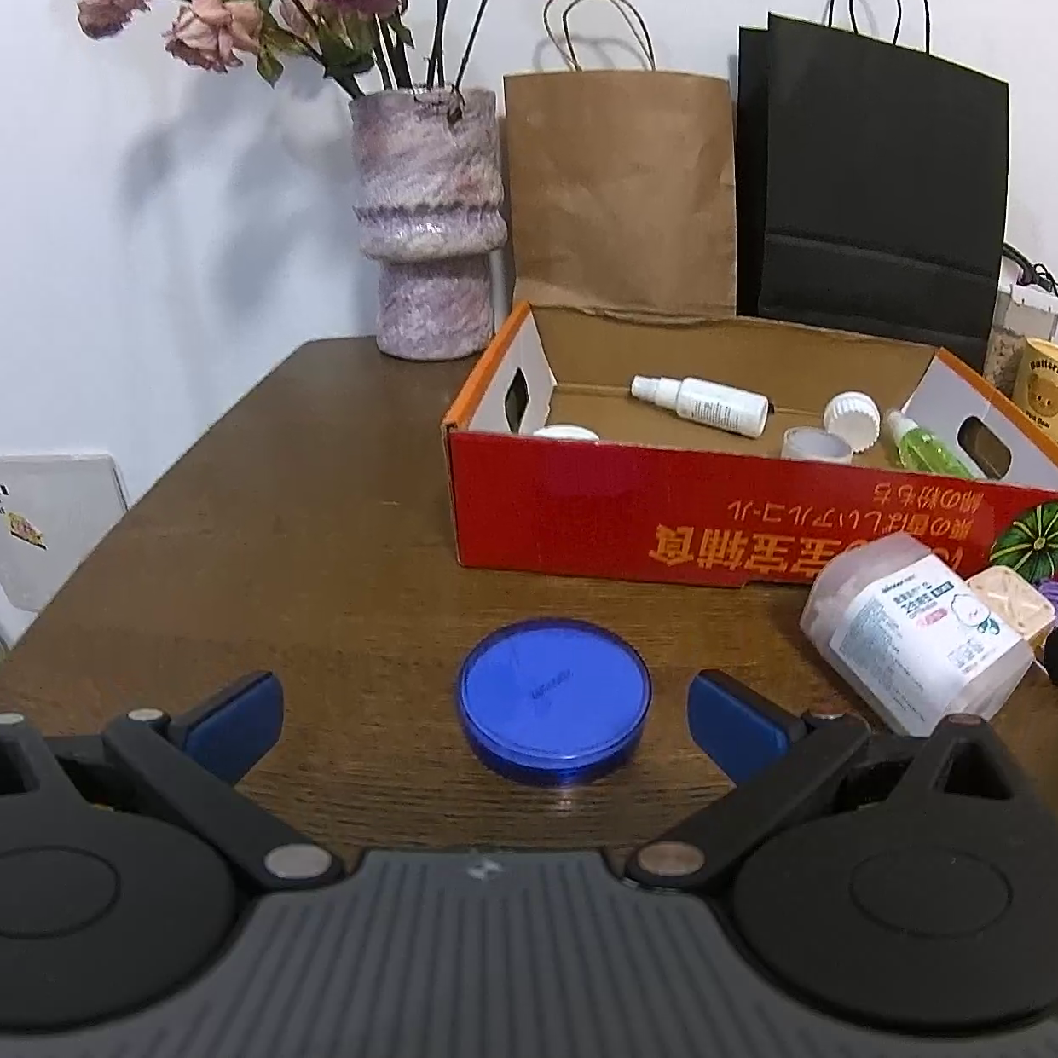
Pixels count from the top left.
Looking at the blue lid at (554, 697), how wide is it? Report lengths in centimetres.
6.3
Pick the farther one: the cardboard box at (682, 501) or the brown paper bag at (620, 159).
brown paper bag
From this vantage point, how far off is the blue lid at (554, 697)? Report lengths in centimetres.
20.6
